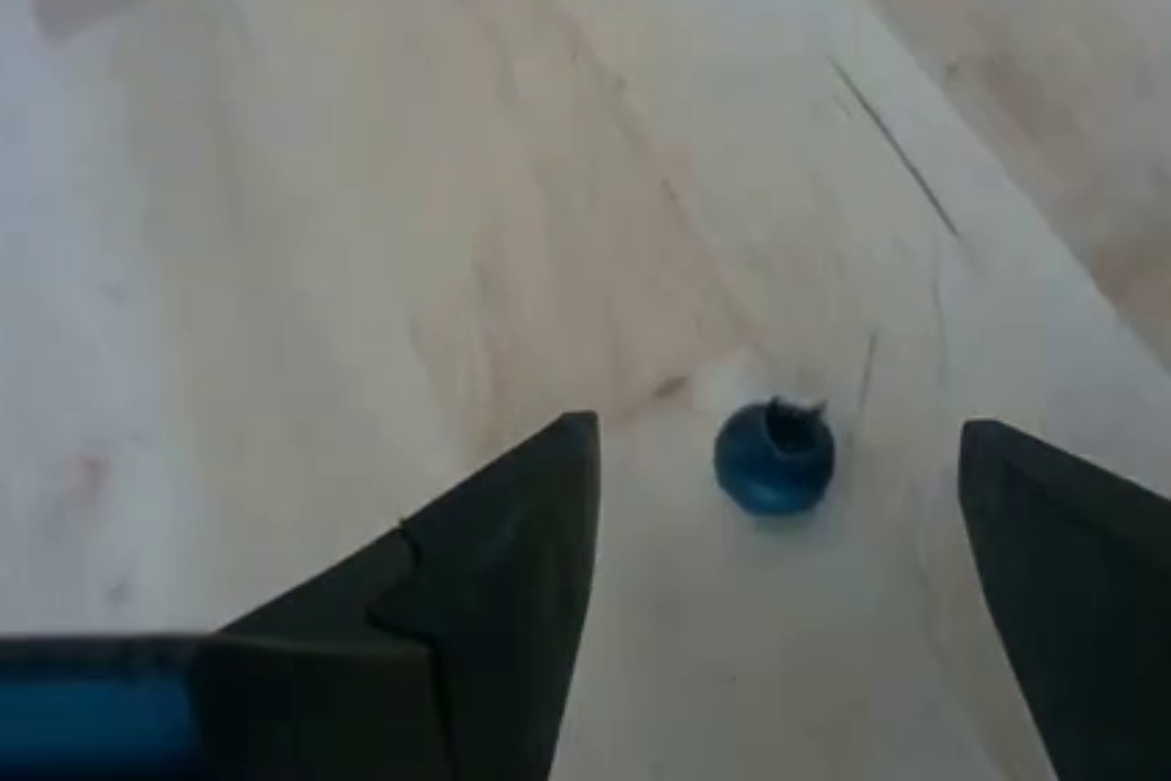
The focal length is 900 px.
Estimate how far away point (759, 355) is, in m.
0.127
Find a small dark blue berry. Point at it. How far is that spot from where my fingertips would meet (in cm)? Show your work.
Where the fingertips would meet: pixel (783, 453), depth ~ 11.0 cm
Small dark blue berry: pixel (776, 458), depth ~ 11.4 cm
Forward = object depth - fingertip depth = 11.4 - 11.0 = 0.4 cm
Right of the fingertips ~ 0.0 cm
Down from the fingertips ~ 0.1 cm
Straight-line distance = sqrt(forward**2 + right**2 + down**2) = sqrt(0.4**2 + 0.0**2 + 0.1**2) = 0.4 cm
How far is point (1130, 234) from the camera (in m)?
0.126
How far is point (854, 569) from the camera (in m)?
0.114
